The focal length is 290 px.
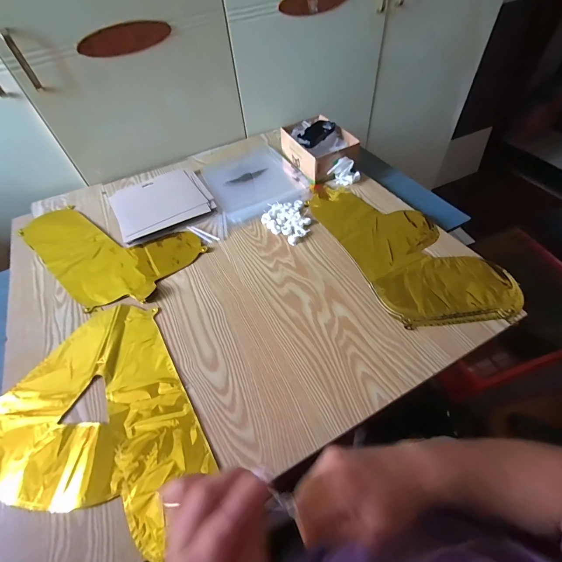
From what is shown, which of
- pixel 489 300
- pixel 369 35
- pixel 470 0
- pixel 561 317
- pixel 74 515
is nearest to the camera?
pixel 74 515

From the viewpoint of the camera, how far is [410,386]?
408mm

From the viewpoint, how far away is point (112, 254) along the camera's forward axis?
62.1cm

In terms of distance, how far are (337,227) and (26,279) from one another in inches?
25.17

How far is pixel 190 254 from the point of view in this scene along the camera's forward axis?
1.961 feet

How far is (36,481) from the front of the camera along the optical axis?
1.213 feet

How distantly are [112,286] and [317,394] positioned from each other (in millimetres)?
425

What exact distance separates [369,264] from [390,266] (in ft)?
0.121

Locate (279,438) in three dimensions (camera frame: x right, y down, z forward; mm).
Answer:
(-3, 203, 379)

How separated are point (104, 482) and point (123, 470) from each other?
0.025m

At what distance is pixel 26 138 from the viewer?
986 mm

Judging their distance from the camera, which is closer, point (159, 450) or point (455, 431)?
point (159, 450)

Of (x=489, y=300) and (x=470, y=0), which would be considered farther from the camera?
(x=470, y=0)

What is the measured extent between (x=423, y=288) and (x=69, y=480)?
1.874 ft

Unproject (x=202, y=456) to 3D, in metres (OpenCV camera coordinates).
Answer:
(-0.098, 0.219, 0.366)

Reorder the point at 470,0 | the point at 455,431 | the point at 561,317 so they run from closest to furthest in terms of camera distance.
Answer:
the point at 455,431 → the point at 561,317 → the point at 470,0

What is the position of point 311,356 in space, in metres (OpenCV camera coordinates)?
(0.047, 0.115, 0.444)

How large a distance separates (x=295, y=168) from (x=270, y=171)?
0.065 m

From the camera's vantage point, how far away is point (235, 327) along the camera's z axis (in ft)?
1.601

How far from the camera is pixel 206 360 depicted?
0.455 m

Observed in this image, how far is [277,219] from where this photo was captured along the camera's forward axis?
0.637 metres

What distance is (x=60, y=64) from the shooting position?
0.610m

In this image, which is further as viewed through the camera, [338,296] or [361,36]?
[361,36]
